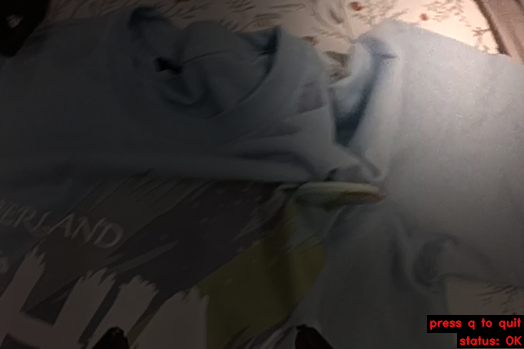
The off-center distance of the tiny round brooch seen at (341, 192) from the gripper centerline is 7 cm right.
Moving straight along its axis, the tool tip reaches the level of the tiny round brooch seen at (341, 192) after 10 cm.
